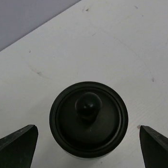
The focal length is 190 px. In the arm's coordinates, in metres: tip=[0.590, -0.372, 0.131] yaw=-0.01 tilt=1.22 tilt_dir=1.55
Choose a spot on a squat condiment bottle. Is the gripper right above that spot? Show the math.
Squat condiment bottle: pixel (88, 118)
Spot straight below the gripper: (87, 130)
Gap right in the image ~ 0.001 m
Gap up in the image ~ 0.001 m
Image right, in the arm's axes = (cos(yaw), sin(yaw)) = (cos(-0.01), sin(-0.01)) = (1.000, -0.010)
Image up, in the arm's axes = (-sin(yaw), cos(yaw)) = (0.010, 1.000)
Move = gap right * image right + gap up * image up = 0.001 * (1.000, -0.010) + 0.001 * (0.010, 1.000) = (0.001, 0.001) m
New position = tip + move = (0.590, -0.372) + (0.001, 0.001) = (0.591, -0.371) m
Length of the move = sqrt(0.001**2 + 0.001**2) = 0.001 m
Lined up (within 0.02 m)? 0.001 < 0.02, so yes
